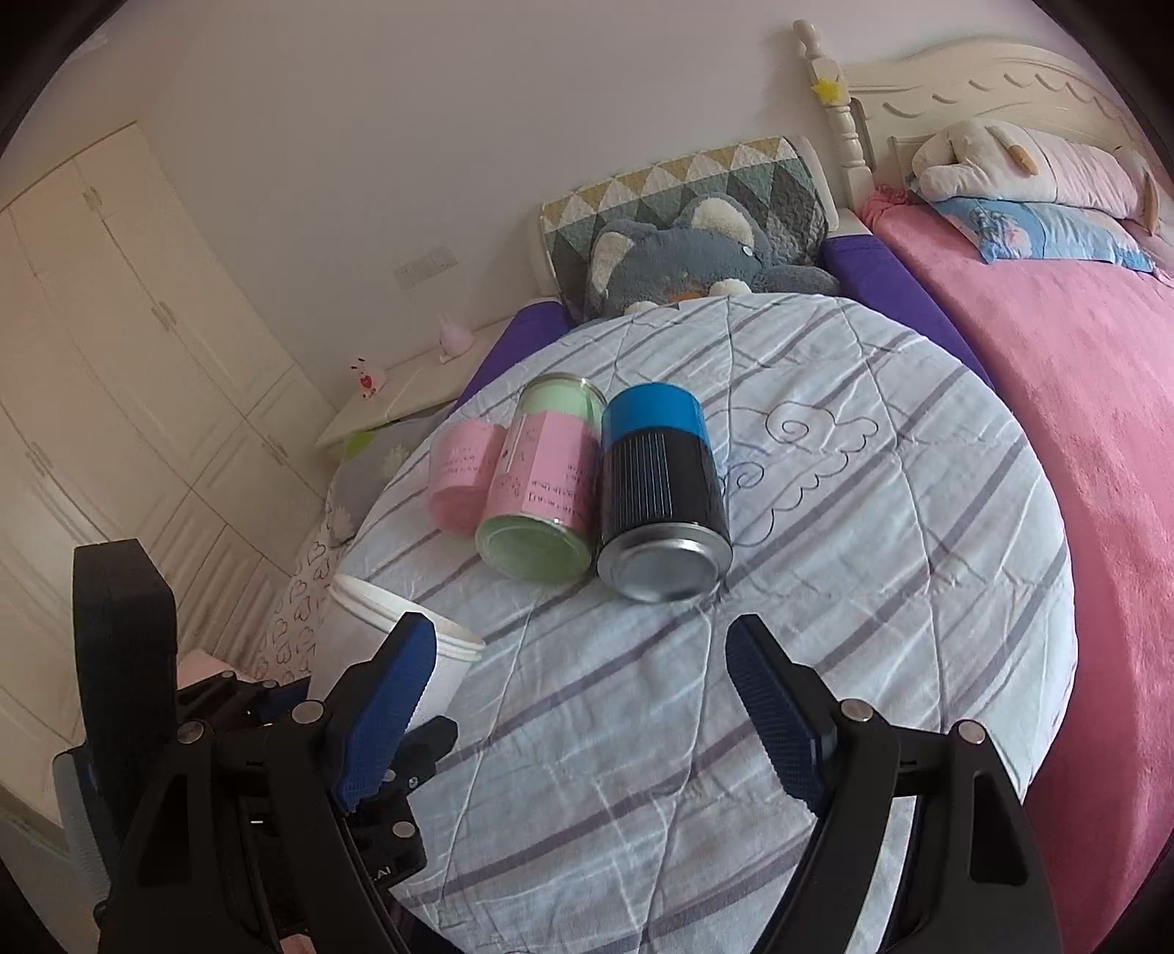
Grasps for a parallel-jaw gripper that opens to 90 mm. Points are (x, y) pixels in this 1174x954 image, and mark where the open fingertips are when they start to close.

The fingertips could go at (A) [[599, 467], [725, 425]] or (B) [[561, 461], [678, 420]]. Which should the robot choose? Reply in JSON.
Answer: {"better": "A", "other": "finger_hits_object"}

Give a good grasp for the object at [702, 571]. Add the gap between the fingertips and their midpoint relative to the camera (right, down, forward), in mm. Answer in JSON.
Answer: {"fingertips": [[596, 500], [736, 458]], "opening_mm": 82, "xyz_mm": [47, -13, 244]}

